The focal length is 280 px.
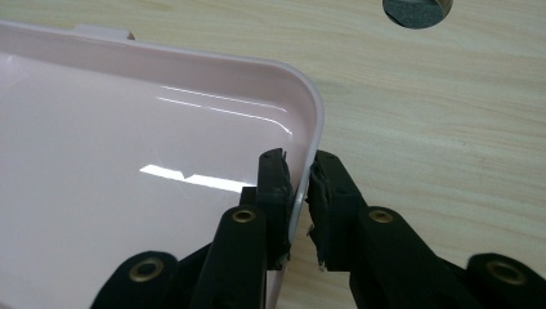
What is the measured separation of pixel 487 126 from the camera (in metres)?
0.186

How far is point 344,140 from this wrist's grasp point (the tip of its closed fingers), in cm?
9.9

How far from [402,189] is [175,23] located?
23.2 cm

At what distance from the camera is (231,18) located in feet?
0.793

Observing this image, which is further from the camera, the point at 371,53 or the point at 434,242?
the point at 371,53

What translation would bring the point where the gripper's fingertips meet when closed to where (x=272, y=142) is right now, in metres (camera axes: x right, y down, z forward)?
(-0.009, -0.013, 0.046)

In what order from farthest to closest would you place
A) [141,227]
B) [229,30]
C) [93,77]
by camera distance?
[229,30] > [93,77] > [141,227]

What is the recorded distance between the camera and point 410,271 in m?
0.053

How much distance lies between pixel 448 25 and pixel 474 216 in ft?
0.460

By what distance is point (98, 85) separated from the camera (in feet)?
0.606

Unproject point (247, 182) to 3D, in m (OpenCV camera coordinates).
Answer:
(-0.014, 0.016, 0.158)

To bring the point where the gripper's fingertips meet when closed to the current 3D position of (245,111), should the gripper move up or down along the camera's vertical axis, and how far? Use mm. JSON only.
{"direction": "up", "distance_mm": 32}

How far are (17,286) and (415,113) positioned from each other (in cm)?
27.3

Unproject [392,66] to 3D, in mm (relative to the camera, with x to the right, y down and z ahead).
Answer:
(89, -65, 207)

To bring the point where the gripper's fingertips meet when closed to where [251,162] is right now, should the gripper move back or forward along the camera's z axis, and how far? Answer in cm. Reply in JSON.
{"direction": "forward", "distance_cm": 4.6}

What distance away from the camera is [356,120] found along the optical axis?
202 mm

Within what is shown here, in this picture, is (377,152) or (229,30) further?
(229,30)

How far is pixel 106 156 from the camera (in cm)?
17.5

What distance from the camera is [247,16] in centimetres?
24.0

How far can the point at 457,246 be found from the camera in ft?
0.563

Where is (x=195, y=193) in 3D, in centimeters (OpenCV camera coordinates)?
(-4.5, 2.3, 16.3)

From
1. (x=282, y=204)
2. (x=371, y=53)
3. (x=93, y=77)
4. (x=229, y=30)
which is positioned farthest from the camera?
(x=229, y=30)

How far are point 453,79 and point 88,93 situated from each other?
0.252m

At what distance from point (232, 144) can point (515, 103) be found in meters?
0.190

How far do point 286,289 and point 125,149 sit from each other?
0.136m

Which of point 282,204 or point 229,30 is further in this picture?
point 229,30

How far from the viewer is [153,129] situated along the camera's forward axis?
0.174 meters
